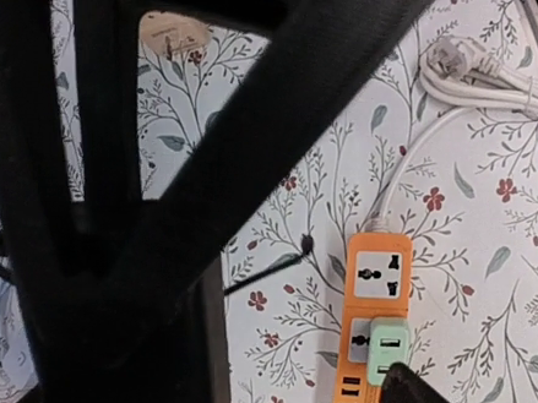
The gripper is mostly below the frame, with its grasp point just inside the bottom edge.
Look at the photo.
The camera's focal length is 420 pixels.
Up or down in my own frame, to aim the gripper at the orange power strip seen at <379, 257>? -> Down.
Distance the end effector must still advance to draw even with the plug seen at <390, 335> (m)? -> 0.108 m.
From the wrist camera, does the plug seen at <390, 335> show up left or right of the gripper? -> Right.
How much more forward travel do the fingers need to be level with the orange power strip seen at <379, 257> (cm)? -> 17.3 cm.
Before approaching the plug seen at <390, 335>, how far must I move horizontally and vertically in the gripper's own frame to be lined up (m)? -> 0.098 m right, then 0.101 m down.
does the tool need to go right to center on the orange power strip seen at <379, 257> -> Yes.
